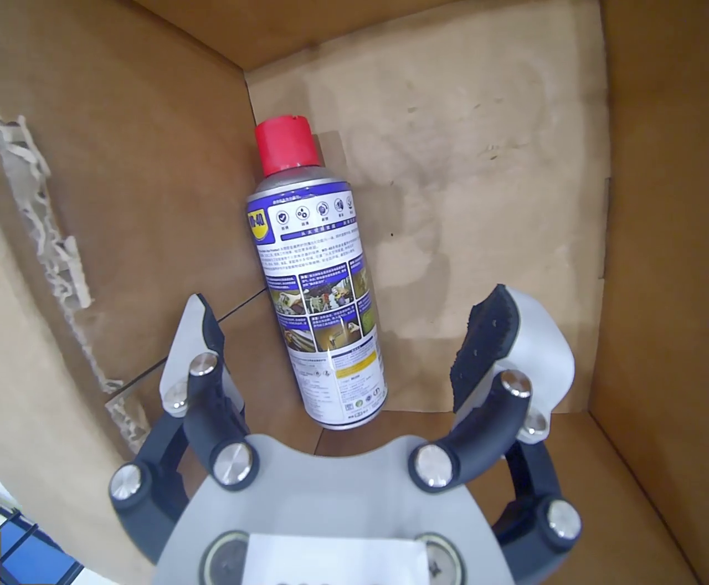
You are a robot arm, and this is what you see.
> Find the depth of the spray can at pixel <316, 277>.
A: 66mm
B: 144mm
B
> Tell me which of the spot at <313, 126> and the spot at <139, 200> sits nearer to the lens.
A: the spot at <139, 200>
B: the spot at <313, 126>
A
> Work out how much farther the spot at <227, 249> lies from the camera than the spot at <87, 241> does.
A: 26mm
B: 40mm
C: 16mm
D: 63mm
D
> Measure the straight-line distance from the spot at <227, 249> to the spray can at pixel <316, 277>.
A: 81mm
B: 19mm
C: 50mm
D: 31mm
C
> Report the depth value at the spot at <420, 112>.
A: 274mm
B: 160mm
B
